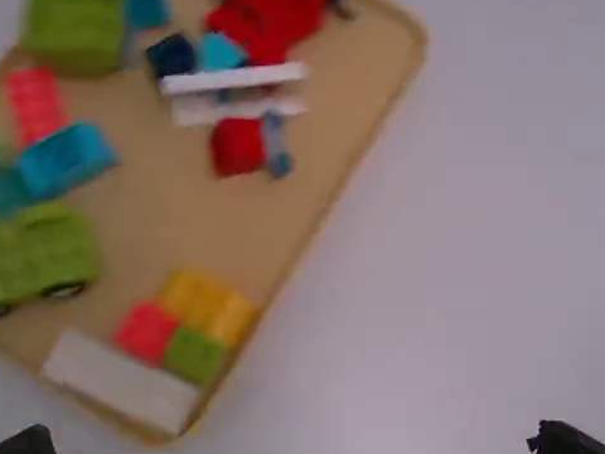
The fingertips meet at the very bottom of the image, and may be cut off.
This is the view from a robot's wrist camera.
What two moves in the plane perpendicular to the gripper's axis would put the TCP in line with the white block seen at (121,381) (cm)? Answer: Left by 11.3 cm, down by 13.0 cm
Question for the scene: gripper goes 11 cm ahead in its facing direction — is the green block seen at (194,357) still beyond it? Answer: Yes
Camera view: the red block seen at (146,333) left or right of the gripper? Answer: Left
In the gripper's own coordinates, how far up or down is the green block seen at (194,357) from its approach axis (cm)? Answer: Down by 11.4 cm
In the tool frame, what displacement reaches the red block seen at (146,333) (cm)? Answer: Left by 9.5 cm, down by 10.1 cm, forward by 19.5 cm
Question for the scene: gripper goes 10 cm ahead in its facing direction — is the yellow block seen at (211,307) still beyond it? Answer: Yes
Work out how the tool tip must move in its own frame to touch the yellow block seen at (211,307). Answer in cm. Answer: Left by 5.6 cm, down by 9.1 cm, forward by 21.2 cm
